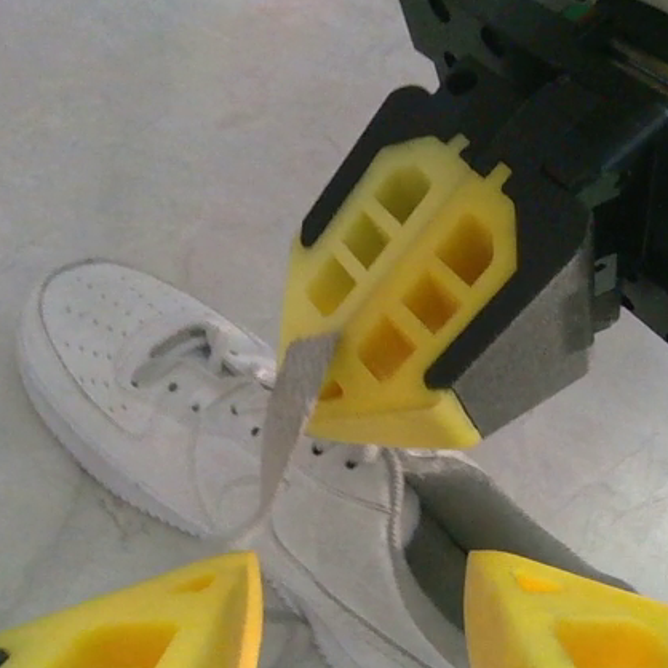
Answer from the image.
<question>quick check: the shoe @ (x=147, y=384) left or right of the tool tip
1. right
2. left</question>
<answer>2. left</answer>
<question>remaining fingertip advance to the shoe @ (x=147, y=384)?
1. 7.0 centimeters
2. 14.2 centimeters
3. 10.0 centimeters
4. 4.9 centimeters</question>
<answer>2. 14.2 centimeters</answer>
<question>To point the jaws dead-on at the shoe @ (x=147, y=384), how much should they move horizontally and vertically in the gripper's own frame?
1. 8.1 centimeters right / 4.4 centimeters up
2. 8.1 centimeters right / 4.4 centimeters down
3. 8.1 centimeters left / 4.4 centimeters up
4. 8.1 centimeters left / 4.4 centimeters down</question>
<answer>4. 8.1 centimeters left / 4.4 centimeters down</answer>
